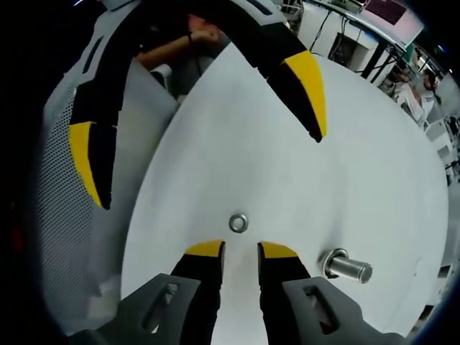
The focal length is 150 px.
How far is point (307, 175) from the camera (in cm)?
16.3
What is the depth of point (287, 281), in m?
0.056
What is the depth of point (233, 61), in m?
0.232
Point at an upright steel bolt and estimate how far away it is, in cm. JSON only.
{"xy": [348, 267], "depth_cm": 8.8}
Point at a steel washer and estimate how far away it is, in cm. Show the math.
Pixel: (238, 223)
Opposite edges: (228, 223), (248, 223)
Apparent size = 248 - 228 = 20 px
True size ≈ 2.0 cm
Depth = focal length * true size / apparent size = 150 * 2.0 / 20 = 15.0 cm
